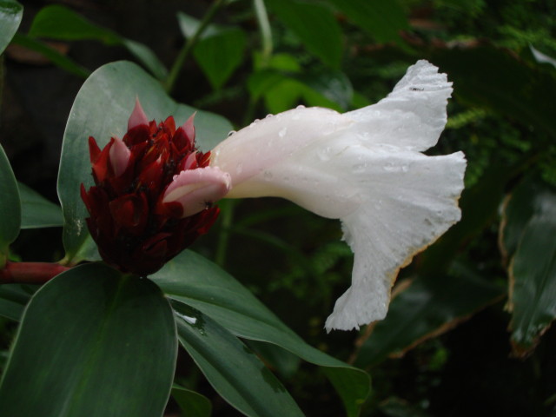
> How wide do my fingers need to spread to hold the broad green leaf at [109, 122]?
7.3 cm
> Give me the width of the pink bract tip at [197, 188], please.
1.3 cm
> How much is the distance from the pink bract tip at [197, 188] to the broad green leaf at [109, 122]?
7.9 cm
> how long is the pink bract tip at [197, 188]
2.3 cm
